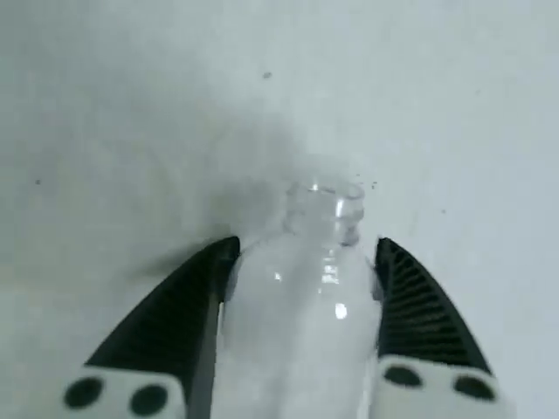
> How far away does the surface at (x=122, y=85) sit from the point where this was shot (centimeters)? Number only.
10.2
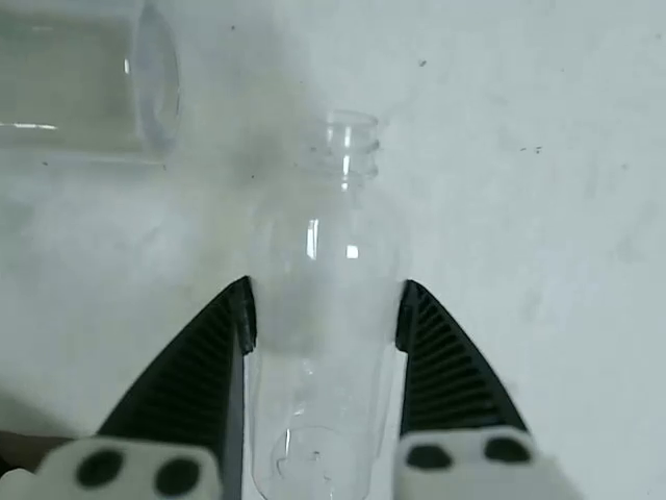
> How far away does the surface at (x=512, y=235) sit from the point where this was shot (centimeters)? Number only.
16.9
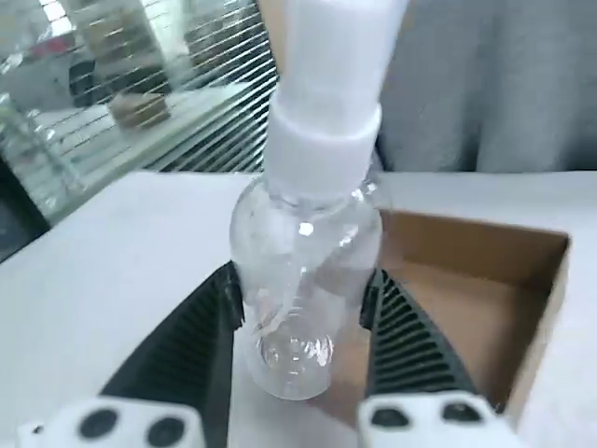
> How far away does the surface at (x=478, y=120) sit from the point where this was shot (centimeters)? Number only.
44.4
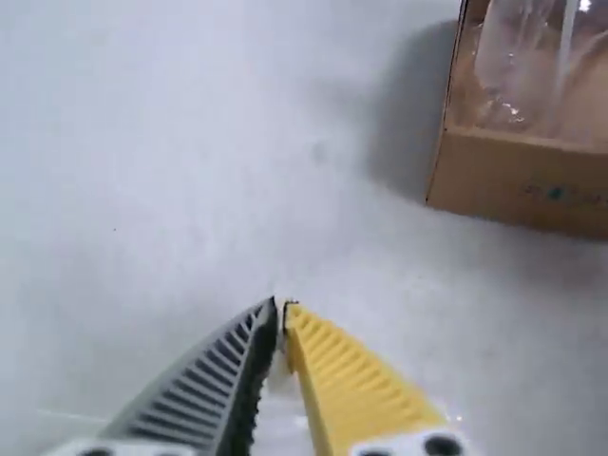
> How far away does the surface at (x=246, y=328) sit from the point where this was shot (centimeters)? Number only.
11.8
